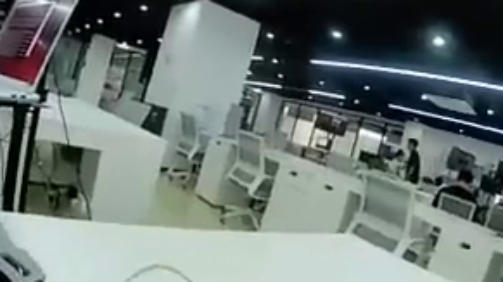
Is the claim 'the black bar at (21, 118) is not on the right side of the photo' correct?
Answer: yes
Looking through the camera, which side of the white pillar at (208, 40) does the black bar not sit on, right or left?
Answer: right
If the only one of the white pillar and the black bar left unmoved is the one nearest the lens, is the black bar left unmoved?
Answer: yes
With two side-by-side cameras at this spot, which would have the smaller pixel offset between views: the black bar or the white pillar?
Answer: the white pillar
